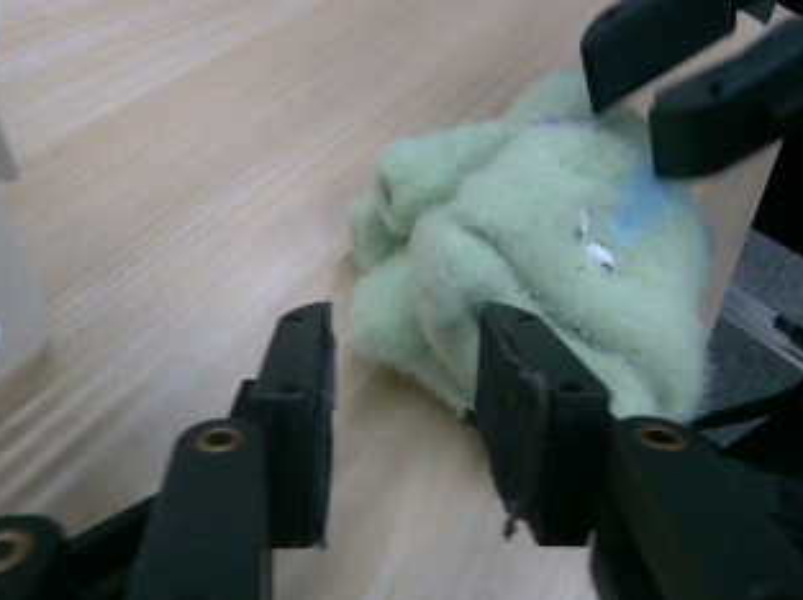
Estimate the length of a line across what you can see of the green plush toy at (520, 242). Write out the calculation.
Physical span ≈ 8.7 cm
Edges: (354, 237), (708, 248)
Apparent span = sqrt((708 - 354)^2 + (248 - 237)^2) = 354 px
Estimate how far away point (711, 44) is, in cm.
14.1
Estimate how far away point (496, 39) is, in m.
0.24
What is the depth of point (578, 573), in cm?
13.4
